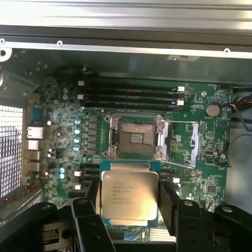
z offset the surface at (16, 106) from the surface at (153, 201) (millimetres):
126
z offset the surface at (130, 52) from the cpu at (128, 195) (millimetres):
34
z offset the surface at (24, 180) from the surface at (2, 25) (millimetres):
125
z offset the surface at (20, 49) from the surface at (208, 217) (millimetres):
72
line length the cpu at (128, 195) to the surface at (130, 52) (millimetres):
115
